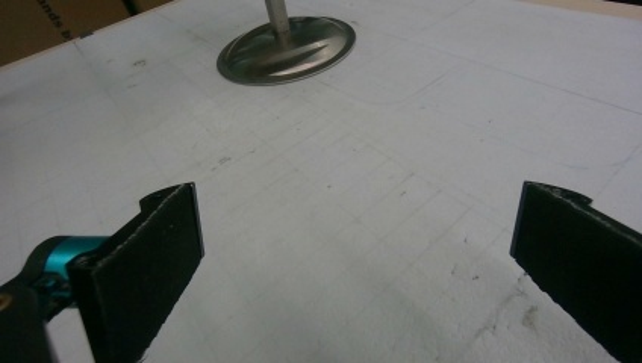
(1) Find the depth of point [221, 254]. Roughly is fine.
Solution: Maybe 18 centimeters.
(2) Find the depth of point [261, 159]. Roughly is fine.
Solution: Maybe 23 centimeters.
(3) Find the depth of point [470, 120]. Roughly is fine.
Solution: Maybe 22 centimeters.
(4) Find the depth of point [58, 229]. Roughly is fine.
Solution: Maybe 22 centimeters.
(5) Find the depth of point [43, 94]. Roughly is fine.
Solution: Maybe 37 centimeters.
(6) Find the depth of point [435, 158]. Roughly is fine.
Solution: Maybe 21 centimeters.
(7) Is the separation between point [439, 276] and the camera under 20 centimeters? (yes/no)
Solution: Yes
